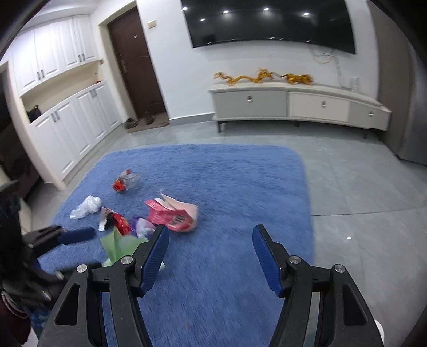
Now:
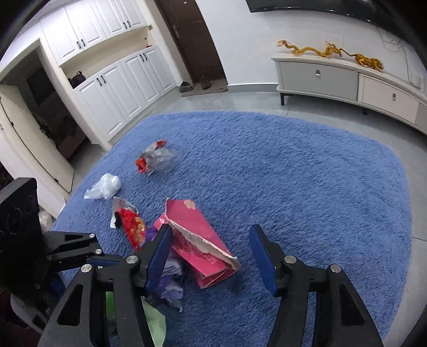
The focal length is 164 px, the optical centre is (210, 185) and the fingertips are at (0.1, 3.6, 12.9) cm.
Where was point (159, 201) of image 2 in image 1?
[135, 207]
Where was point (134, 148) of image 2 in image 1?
[103, 178]
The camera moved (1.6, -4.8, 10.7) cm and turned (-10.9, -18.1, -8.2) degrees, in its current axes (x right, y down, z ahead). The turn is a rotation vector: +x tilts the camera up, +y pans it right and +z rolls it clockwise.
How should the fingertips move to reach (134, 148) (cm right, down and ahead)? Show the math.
In image 1: (103, 178)
Lens distortion: too large to triangulate
Depth by eye ≈ 30.9 cm
Right of the camera ≈ -15.8 cm
Down from the camera ≈ -7.7 cm
Offset = (right, down, depth) - fingertips = (-15.8, -7.7, 30.9) - (0.1, 3.6, 12.9) = (-15.9, -11.3, 18.0) cm
Is that point where the fingertips would close? no
